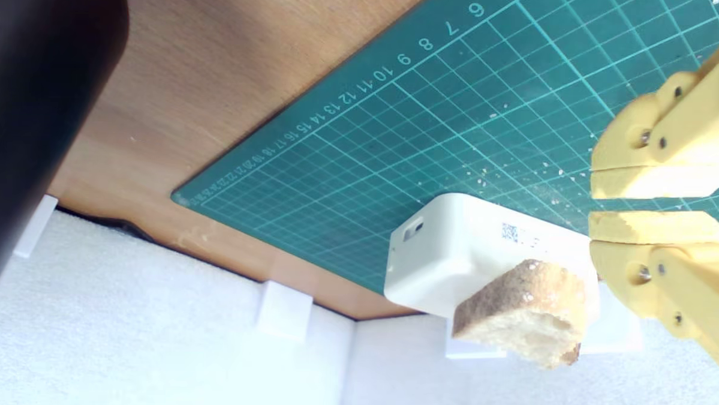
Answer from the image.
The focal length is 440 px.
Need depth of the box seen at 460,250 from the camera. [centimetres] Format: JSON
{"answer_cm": 30.6}

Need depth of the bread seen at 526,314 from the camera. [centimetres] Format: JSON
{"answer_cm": 28.1}

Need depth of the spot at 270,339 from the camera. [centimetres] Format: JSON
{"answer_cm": 57.9}

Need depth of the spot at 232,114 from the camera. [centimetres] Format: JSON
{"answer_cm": 29.4}

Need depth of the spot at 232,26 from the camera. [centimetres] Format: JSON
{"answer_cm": 23.2}

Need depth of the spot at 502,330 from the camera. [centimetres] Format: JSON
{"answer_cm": 32.6}

